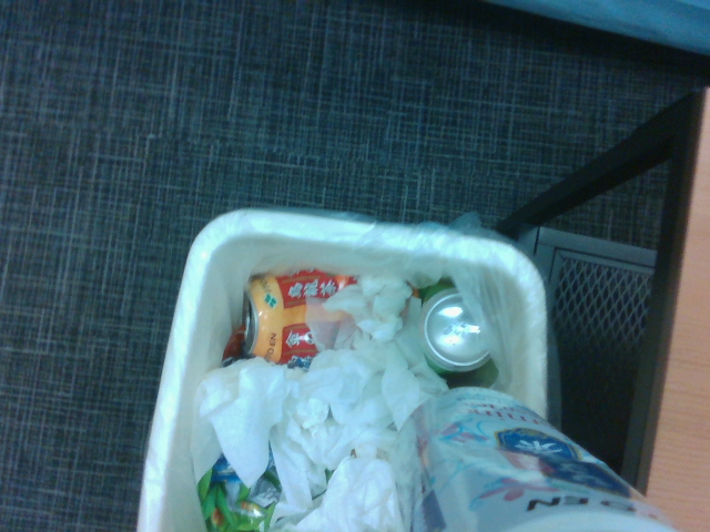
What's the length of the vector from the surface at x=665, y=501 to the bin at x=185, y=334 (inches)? Approximately 10.7 in.
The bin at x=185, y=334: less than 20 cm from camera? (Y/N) N.
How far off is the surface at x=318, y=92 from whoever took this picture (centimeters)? Approximately 78.1 cm.
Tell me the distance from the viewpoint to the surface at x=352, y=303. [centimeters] Approximately 49.8 cm.
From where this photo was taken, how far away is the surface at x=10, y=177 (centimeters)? Approximately 76.7 cm.
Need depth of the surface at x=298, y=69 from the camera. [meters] Approximately 0.783 m.
